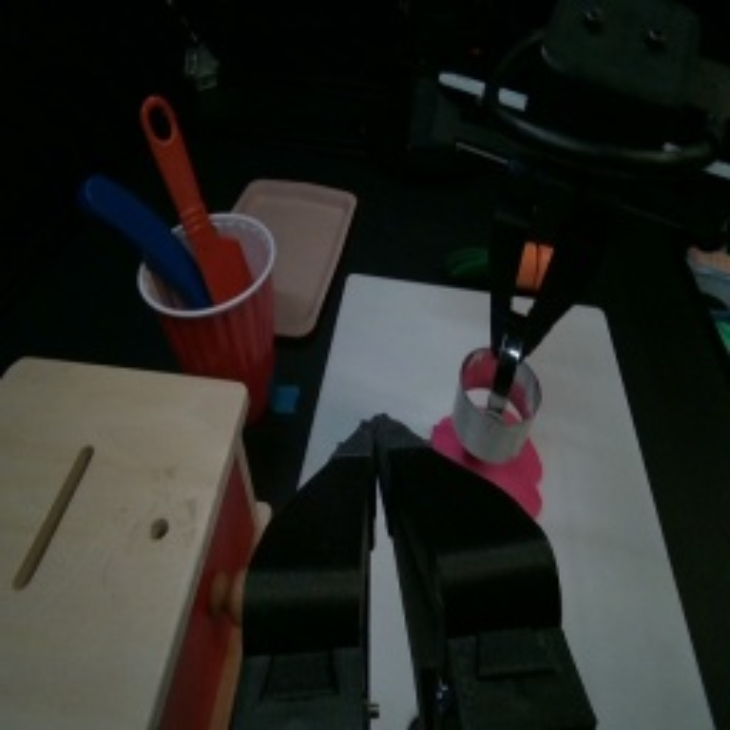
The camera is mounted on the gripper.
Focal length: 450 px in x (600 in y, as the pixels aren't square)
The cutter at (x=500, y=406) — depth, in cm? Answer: I'd estimate 29.4 cm.
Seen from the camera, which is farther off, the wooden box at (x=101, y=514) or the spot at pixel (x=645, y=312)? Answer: The spot at pixel (x=645, y=312), it's more distant.
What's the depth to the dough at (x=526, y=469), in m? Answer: I'd estimate 0.339 m.
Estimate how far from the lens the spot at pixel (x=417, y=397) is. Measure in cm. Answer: I'd say 38.7 cm.
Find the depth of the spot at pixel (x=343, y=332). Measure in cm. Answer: Its depth is about 43.3 cm.
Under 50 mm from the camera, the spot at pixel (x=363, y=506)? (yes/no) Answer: No.
